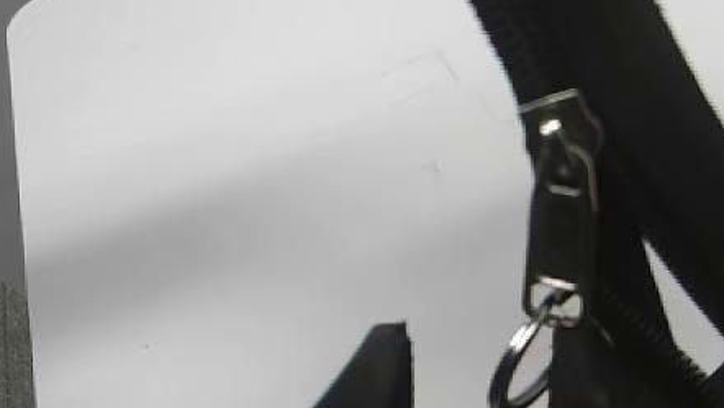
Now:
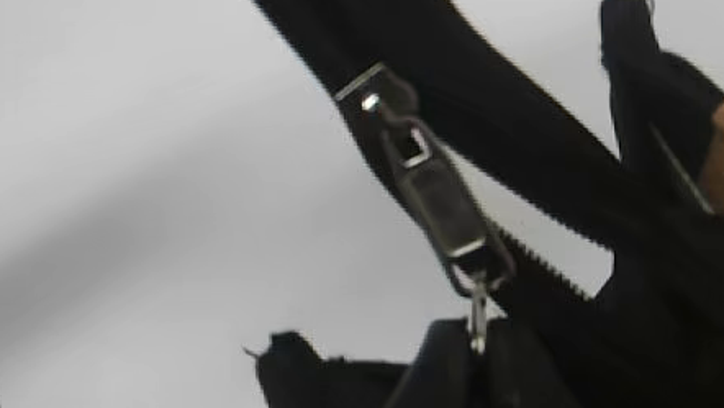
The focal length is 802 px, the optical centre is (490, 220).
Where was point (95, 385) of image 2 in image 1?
[135, 391]
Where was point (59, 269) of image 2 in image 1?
[127, 265]
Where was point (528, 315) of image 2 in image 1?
moved
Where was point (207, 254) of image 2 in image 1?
[275, 282]
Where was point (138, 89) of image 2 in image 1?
[243, 105]
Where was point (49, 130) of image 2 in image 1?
[149, 127]
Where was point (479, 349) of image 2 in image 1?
on the gripper
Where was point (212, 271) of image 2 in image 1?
[276, 300]
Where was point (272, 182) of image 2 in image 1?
[355, 224]
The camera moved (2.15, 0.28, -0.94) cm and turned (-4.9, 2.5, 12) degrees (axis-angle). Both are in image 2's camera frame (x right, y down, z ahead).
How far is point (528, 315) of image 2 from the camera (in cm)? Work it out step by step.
Match in image 1: it moved, so can't triangulate
Depth ≈ 12.1 cm
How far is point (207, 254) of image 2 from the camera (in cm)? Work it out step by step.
Match in image 1: (275, 282)
Lens distortion: small
Without the rotation = (275, 282) rotated by (4.9, -2.5, -12) degrees = (249, 261)
Shift in x = 249 - 207 = 42 px
Pixels from centre = 249 - 490 = -241 px
Depth = (focal length * move right - pixels from centre * move ahead) / shift = (802 * 2.15 - (-241) * (-0.94)) / 42 = (1724.3 - 226.54) / 42 = 1497.76 / 42 = 35.7 cm
